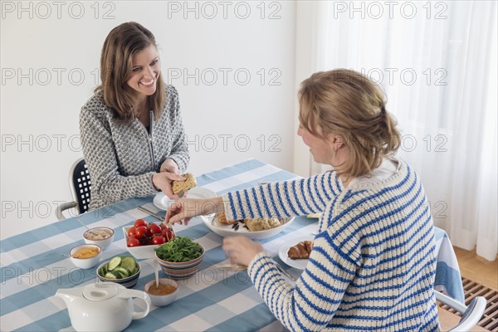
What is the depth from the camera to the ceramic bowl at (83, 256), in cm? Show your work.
Edges: (69, 256), (100, 256)
Physical span across the view ≈ 8.9 cm
Span in the image = 100 - 69 = 31 px
Focal length ≈ 610 px
Depth = focal length * physical span / span in the image = 610 * 8.9 / 31 = 175.1 cm
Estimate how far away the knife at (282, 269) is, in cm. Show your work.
Edges: (272, 261), (294, 281)
Physical span across the view ≈ 8.2 cm
Span in the image = sqrt((294 - 272)^2 + (281 - 261)^2) = 30 px
Depth = focal length * physical span / span in the image = 610 * 8.2 / 30 = 166.7 cm
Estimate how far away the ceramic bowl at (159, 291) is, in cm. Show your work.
Edges: (144, 290), (178, 290)
Physical span across the view ≈ 8.8 cm
Span in the image = 178 - 144 = 34 px
Depth = focal length * physical span / span in the image = 610 * 8.8 / 34 = 157.9 cm
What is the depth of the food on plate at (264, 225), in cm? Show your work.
Edges: (244, 225), (280, 224)
Physical span across the view ≈ 11.3 cm
Span in the image = sqrt((280 - 244)^2 + (225 - 224)^2) = 36 px
Depth = focal length * physical span / span in the image = 610 * 11.3 / 36 = 191.5 cm
